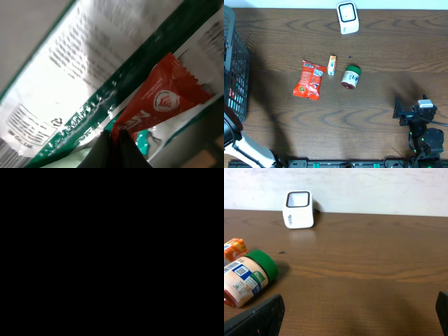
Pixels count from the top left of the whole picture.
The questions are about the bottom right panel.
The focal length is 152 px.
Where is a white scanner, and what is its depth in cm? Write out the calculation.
Location: (298, 210)
Opposite edges: (282, 210), (313, 209)
Span in the image = sqrt((313 - 282)^2 + (210 - 209)^2) = 31 px
Real span ≈ 8.9 cm
Distance from the camera = focal length * real span / span in the image = 152 * 8.9 / 31 = 43.6 cm
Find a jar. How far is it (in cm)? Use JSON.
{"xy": [242, 277], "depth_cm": 23.2}
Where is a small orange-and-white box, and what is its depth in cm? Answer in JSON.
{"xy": [226, 252], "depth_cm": 30.2}
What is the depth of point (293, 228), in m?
0.471
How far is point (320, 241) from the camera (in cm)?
41.7
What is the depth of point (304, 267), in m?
0.334
